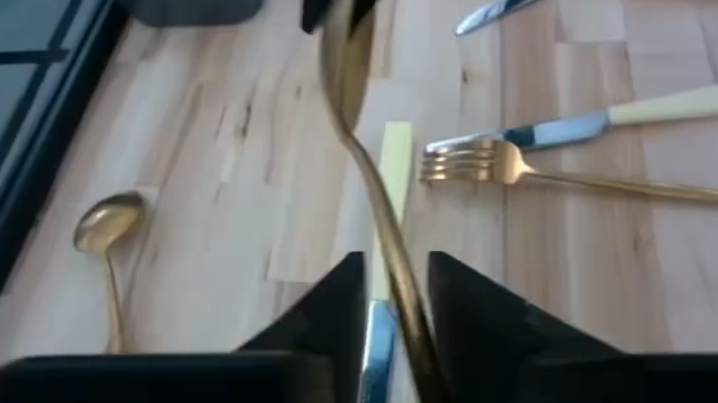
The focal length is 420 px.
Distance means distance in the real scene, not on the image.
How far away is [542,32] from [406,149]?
0.13 metres

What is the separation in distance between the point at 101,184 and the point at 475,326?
12.36 inches

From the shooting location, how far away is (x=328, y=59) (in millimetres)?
106

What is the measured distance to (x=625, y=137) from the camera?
9.54 inches

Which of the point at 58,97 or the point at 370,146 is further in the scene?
the point at 58,97

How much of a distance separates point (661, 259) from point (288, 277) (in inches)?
7.93

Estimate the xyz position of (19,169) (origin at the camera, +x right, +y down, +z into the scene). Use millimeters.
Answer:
(-247, -23, 300)

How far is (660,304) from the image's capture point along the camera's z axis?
20.5cm

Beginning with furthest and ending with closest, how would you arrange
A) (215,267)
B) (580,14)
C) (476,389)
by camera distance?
(580,14)
(215,267)
(476,389)

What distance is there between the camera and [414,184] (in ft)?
0.84

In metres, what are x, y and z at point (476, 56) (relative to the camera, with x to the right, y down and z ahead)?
(0.080, -0.100, 0.285)

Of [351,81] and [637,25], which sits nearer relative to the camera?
[351,81]

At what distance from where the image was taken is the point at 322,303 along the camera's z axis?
2.95 inches

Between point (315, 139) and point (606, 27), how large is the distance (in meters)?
0.21

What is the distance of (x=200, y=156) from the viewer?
29.7cm

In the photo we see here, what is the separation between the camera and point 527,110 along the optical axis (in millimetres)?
262

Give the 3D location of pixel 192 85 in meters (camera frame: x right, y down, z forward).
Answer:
(-0.131, -0.091, 0.326)

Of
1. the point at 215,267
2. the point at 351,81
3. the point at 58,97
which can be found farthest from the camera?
the point at 58,97

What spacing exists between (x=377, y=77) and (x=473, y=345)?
0.816 ft

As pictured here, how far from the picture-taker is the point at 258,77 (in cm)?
31.6

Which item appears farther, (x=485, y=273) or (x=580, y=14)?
(x=580, y=14)

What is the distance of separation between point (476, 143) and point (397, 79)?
0.261ft

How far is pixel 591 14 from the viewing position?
280mm
